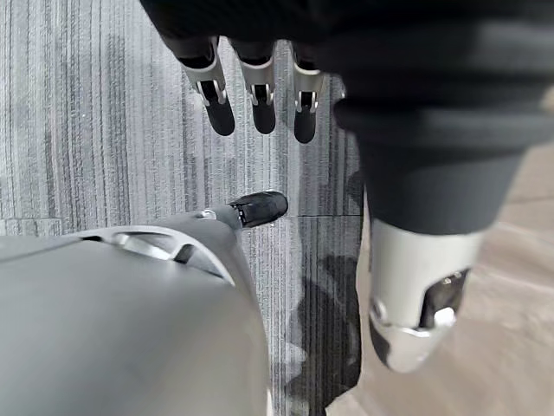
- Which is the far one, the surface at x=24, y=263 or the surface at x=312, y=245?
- the surface at x=312, y=245
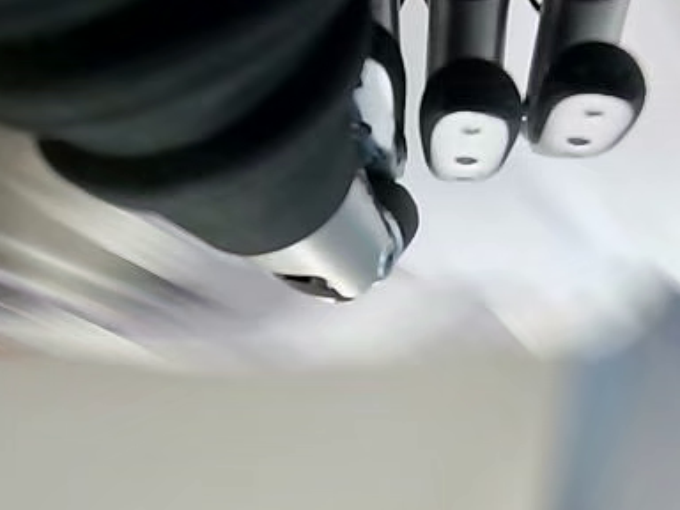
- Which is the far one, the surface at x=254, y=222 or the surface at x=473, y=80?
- the surface at x=473, y=80
